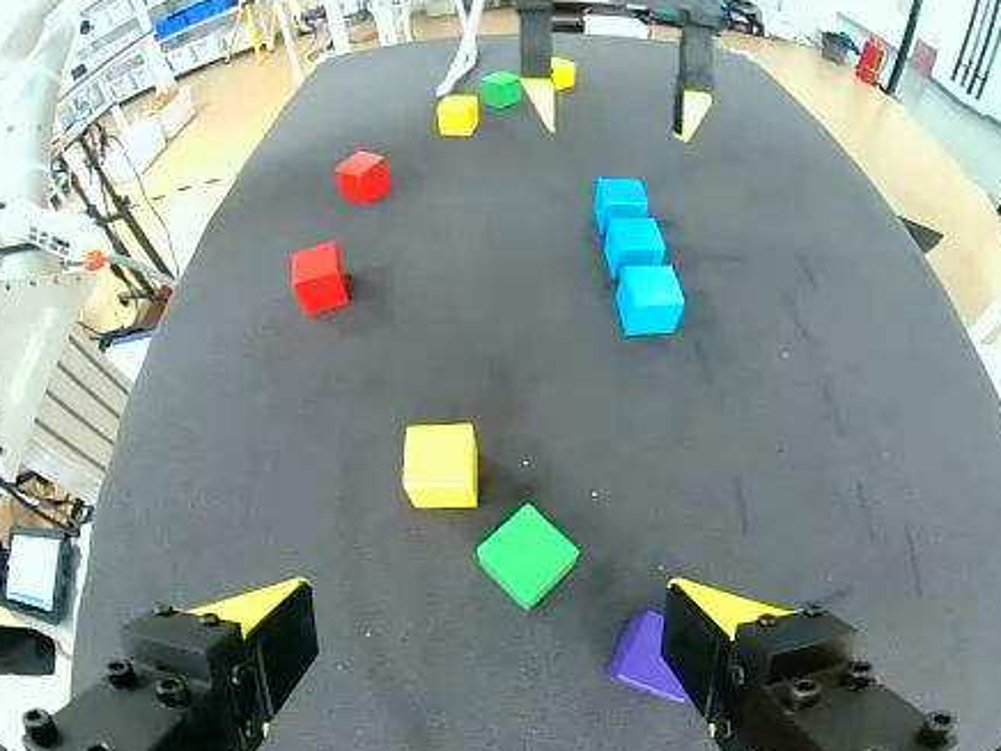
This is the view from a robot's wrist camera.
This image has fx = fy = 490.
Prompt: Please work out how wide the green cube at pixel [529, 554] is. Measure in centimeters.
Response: 3.2 centimeters

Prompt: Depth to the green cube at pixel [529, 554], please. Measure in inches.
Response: 7.4 inches

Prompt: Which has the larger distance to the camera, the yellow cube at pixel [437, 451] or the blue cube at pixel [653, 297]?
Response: The blue cube

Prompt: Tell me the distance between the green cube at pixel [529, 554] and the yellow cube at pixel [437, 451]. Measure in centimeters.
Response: 6.0 centimeters

